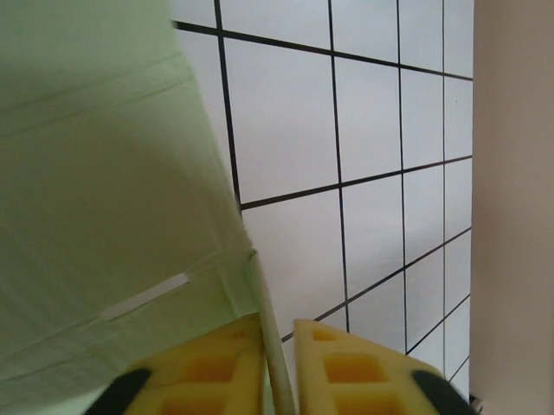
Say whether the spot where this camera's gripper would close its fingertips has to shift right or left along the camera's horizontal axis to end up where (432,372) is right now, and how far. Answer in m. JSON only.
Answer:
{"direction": "right", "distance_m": 0.028}

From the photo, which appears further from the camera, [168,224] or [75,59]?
[168,224]

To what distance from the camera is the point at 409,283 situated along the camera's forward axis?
0.365 m

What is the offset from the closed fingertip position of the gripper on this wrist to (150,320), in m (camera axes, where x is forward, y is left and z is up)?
(0.075, 0.063, -0.021)

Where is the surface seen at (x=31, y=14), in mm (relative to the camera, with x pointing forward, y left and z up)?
(133, 95, 76)

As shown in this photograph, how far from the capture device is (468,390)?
0.537 metres

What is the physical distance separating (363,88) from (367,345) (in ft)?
0.832

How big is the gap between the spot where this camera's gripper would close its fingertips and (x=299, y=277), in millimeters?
157

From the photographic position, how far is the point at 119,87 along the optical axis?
156 millimetres

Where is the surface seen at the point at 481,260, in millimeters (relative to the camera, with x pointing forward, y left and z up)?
(512, -311, -77)

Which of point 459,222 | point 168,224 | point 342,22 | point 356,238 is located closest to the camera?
point 168,224

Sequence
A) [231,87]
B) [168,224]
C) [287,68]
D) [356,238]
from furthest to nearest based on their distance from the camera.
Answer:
1. [356,238]
2. [287,68]
3. [231,87]
4. [168,224]

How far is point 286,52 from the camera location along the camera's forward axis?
224 mm

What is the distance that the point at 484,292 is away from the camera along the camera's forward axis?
1.712 feet

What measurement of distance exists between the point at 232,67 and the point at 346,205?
5.56 inches

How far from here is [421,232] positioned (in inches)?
14.78

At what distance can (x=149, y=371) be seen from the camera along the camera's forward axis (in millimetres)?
63

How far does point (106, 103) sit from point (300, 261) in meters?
0.160

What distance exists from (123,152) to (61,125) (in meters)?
0.026

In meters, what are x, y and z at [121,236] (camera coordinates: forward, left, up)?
(0.160, 0.072, -0.013)

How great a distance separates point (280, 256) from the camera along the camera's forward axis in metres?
0.235

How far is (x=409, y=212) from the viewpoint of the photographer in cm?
35.5

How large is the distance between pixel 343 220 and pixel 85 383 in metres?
0.202

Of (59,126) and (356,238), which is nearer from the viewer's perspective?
(59,126)

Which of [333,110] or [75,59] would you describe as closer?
[75,59]

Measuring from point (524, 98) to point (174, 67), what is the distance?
1.610ft

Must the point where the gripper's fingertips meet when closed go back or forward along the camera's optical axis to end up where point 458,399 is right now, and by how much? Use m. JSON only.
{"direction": "back", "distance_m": 0.039}
